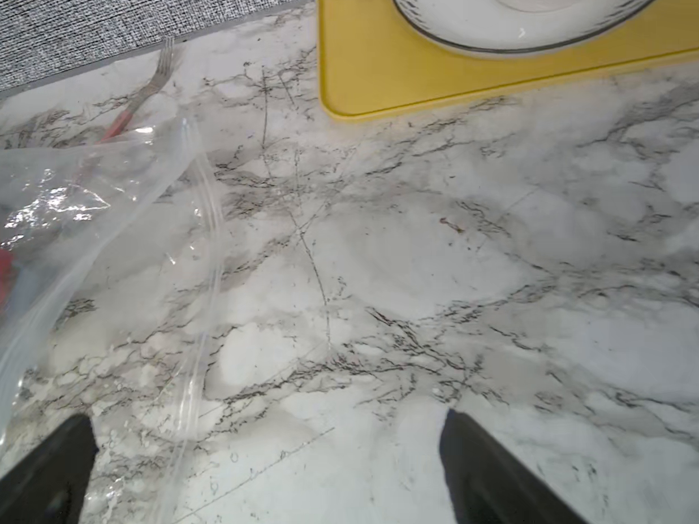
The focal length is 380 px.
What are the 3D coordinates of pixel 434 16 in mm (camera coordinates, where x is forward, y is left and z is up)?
(356, -75, 212)

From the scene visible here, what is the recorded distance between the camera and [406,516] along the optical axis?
10.05 inches

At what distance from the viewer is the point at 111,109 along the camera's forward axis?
0.427 m

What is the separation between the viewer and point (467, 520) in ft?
0.339

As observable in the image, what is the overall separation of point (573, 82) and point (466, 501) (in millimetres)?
328

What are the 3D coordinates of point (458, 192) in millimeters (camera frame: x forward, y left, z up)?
(319, -82, 52)

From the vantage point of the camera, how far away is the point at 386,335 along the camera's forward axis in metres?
0.290

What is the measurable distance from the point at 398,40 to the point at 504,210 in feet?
0.617

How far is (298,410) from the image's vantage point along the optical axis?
281 millimetres

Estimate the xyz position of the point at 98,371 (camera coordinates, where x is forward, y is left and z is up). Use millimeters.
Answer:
(311, 225, -93)

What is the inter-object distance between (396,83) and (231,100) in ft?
0.591

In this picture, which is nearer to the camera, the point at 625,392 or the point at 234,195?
the point at 625,392

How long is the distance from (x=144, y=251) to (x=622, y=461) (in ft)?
1.227

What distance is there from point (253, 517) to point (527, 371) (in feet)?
0.653

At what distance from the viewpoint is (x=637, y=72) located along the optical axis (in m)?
0.325

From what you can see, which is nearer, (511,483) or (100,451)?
(511,483)

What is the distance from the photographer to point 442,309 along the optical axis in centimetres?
29.2

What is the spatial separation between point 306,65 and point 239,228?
0.613 feet

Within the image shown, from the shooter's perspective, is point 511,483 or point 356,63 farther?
point 356,63

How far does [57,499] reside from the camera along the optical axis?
0.250 feet

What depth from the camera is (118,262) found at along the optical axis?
13.60 inches

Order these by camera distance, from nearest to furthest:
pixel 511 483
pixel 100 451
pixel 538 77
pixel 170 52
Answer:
pixel 511 483 < pixel 100 451 < pixel 538 77 < pixel 170 52

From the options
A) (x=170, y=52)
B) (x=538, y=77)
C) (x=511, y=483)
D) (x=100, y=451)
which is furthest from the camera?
(x=170, y=52)
